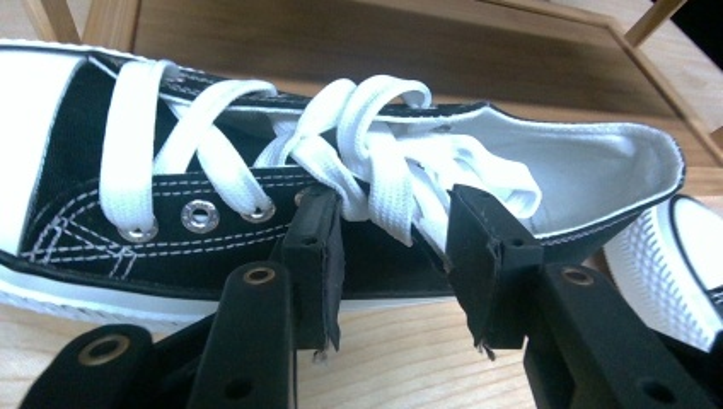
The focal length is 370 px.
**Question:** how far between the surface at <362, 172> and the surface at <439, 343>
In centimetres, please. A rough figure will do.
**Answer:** 9 centimetres

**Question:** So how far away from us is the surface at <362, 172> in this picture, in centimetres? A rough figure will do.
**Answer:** 10 centimetres

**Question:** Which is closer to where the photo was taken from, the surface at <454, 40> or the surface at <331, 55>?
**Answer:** The surface at <331, 55>

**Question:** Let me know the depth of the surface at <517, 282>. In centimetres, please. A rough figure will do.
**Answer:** 7 centimetres

